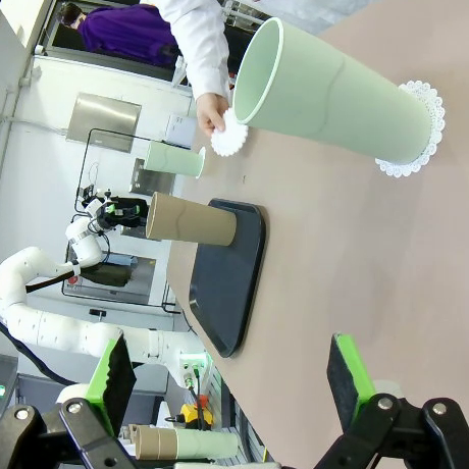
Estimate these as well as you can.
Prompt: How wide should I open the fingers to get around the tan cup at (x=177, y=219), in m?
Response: Probably around 0.072 m.

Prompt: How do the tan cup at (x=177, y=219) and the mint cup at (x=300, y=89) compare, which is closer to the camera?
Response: The mint cup sits closer.

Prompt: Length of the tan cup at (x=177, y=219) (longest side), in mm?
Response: About 163 mm, I think.

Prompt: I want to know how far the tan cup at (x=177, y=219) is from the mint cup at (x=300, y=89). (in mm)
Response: Straight line: 438 mm.

